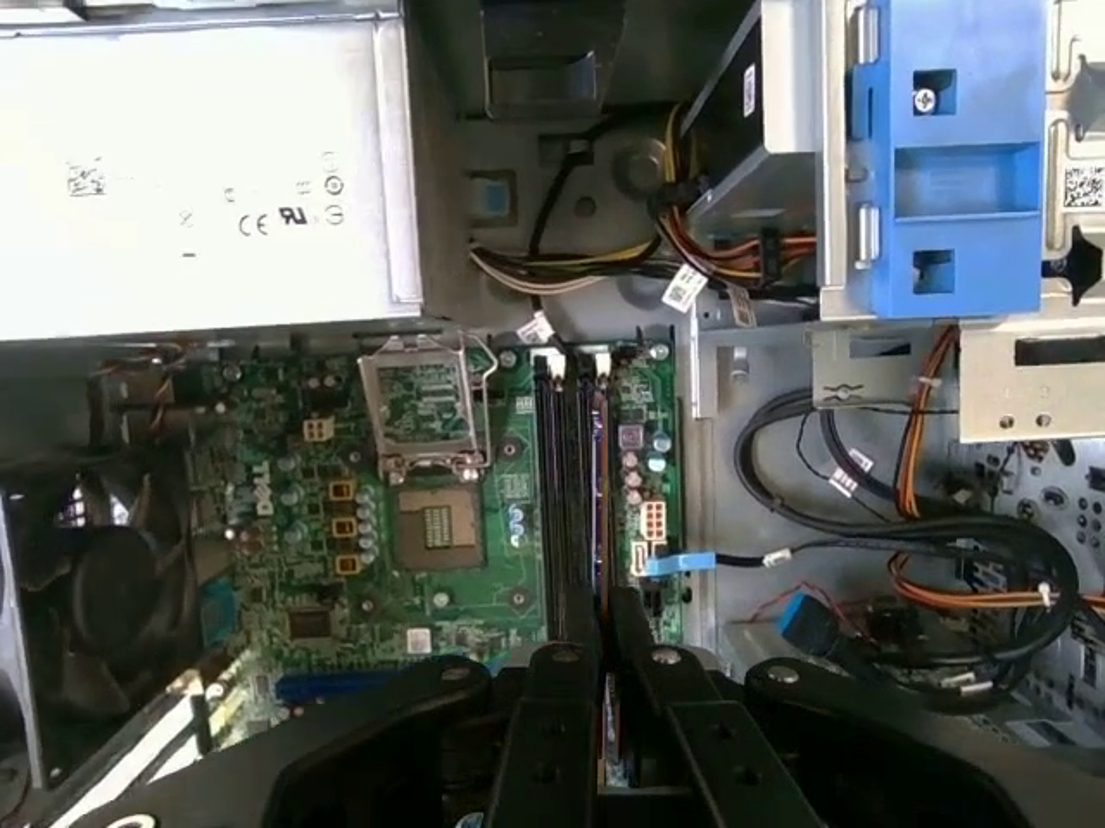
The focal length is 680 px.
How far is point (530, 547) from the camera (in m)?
0.337
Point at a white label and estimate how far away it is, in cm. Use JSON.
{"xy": [688, 283], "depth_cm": 29.7}
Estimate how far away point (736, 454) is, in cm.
33.9
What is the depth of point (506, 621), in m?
0.340
